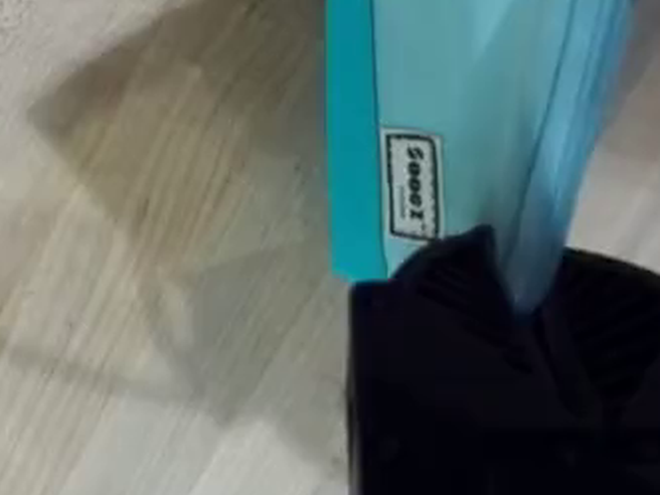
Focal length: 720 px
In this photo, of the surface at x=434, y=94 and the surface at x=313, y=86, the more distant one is the surface at x=313, y=86.
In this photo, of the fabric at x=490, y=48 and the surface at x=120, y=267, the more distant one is the surface at x=120, y=267.
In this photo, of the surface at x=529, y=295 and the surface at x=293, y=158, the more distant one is the surface at x=293, y=158.
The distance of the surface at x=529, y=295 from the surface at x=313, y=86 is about 10.8 cm.
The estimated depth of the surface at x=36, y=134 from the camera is 22.4 cm.
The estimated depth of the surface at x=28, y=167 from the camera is 22.7 cm.
